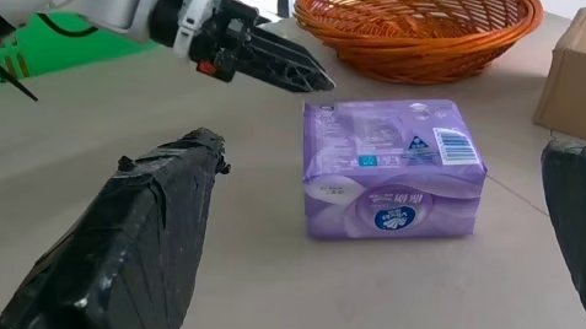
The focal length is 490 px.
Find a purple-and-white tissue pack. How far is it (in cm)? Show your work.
Pixel: (396, 168)
Edges: (304, 171), (484, 166)
Apparent size = √((484 − 304)² + (171 − 166)²) = 180 px
Physical size ≈ 11.5 cm
Distance from the camera = focal length × physical size ÷ apparent size = 490 × 11.5 ÷ 180 = 31.3 cm
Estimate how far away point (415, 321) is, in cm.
28.3
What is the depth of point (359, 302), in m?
0.29
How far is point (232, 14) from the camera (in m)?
0.38
